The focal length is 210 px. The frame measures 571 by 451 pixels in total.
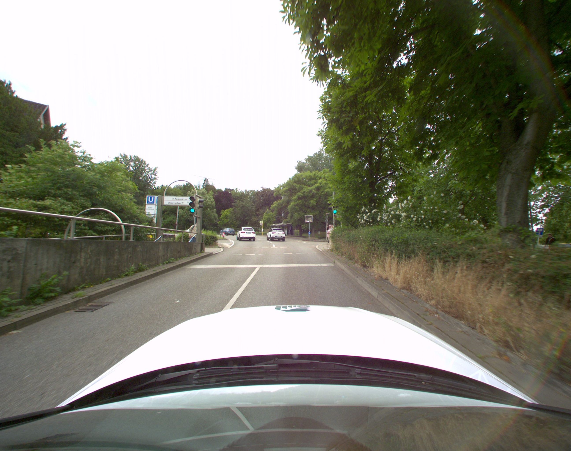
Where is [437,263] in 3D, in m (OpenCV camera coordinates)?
(2.62, 0.69, 3.80)

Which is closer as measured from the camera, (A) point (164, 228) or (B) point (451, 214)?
(B) point (451, 214)

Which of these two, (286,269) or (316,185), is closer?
(286,269)

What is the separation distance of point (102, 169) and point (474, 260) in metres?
11.8

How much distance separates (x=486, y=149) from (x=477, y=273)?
2.38 m

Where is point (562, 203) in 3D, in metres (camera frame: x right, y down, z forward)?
(17.97, -1.34, 14.06)

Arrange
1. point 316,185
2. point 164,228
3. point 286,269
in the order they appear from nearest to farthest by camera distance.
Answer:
point 286,269 < point 164,228 < point 316,185

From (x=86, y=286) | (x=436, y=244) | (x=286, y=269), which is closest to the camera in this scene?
(x=436, y=244)

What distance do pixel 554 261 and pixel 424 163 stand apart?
4.92 metres

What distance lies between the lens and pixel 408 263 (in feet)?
14.3

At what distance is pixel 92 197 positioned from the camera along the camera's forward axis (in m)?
8.33

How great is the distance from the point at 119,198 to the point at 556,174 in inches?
544

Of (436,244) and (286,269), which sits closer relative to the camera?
(436,244)

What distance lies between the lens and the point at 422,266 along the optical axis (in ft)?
13.6

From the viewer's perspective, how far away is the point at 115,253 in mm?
5727

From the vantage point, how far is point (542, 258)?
2.34 m

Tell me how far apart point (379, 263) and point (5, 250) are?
23.7ft

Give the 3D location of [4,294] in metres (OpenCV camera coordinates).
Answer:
(-4.63, 1.13, 3.47)

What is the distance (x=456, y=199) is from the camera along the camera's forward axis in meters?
6.17

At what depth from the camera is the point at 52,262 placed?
4.17m

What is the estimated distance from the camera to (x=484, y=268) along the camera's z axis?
2.99 meters

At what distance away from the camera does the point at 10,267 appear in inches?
140

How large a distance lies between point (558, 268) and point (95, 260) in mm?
7888
